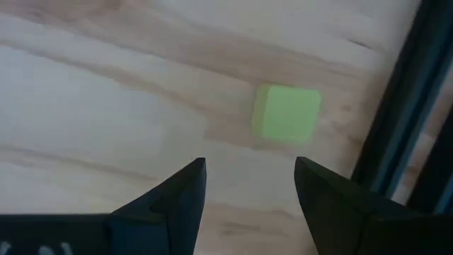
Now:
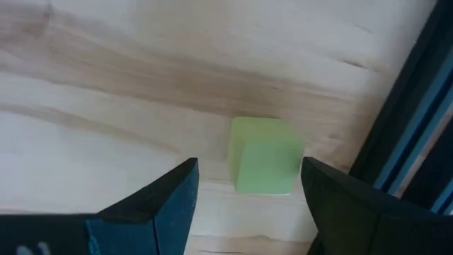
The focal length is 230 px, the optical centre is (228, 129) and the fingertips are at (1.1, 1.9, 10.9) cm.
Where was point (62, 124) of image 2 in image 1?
[121, 82]
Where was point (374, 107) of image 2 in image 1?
[380, 84]
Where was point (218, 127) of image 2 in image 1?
[246, 93]
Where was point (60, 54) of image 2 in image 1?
[129, 25]
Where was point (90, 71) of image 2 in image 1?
[151, 40]
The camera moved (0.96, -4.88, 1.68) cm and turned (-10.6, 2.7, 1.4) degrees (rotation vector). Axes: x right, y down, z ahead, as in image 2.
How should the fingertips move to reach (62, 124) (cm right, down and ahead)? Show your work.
Match in image 1: (121, 82)
Lens distortion: small
Without the rotation = (121, 82) rotated by (10.6, -2.7, -1.4) degrees = (99, 37)
Parallax in y = 37 - 124 = -87 px
Pixels from centre = 37 - 129 = -92 px
Depth = (focal length × move down - pixels from centre × move ahead) / parallax = (230 × (-4.88) - (-92) × 1.68) / (-87) = (-1122.4 - (-154.56)) / (-87) = -967.84 / (-87) = 11.1 cm
Right of the camera = (x - centre x) × depth / focal length = (62 - 228) × 11.1 / 230 = -8.0 cm
Down from the camera = (y - centre y) × depth / focal length = (124 - 129) × 11.1 / 230 = -0.2 cm
From the fingertips = (right, down, depth) - fingertips = (-8.0, -0.2, 11.1) - (1.1, 1.9, 10.9) = (-9.1, -2.1, 0.2) cm
Between the fingers? no
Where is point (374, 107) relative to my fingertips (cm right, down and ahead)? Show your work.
Match in image 1: (380, 84)
Lens distortion: small
Without the rotation = (380, 84) rotated by (10.6, -2.7, -1.4) degrees = (371, 36)
Parallax in y = 36 - 107 = -71 px
Pixels from centre = 36 - 129 = -93 px
Depth = (focal length × move down - pixels from centre × move ahead) / parallax = (230 × (-4.88) - (-93) × 1.68) / (-71) = (-1122.4 - (-156.24)) / (-71) = -966.16 / (-71) = 13.6 cm
Right of the camera = (x - centre x) × depth / focal length = (374 - 228) × 13.6 / 230 = 8.6 cm
Down from the camera = (y - centre y) × depth / focal length = (107 - 129) × 13.6 / 230 = -1.3 cm
From the fingertips = (right, down, depth) - fingertips = (8.6, -1.3, 13.6) - (1.1, 1.9, 10.9) = (7.5, -3.2, 2.7) cm
Between the fingers? no
